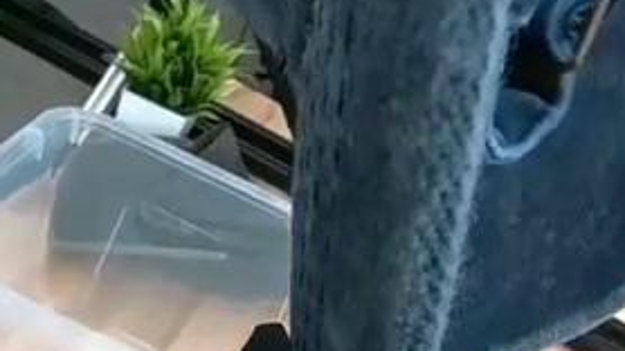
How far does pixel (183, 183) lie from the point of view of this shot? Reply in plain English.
The z-distance from the camera to pixel (183, 183) is 48.4 cm.
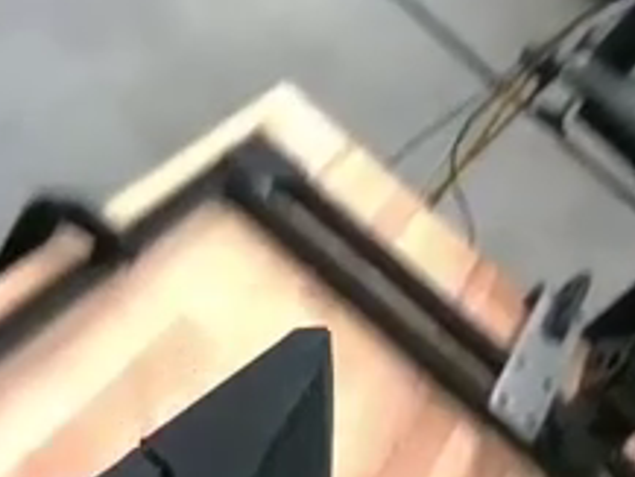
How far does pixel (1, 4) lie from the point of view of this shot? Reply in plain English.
The z-distance from the camera to pixel (1, 4) is 203.0 cm.
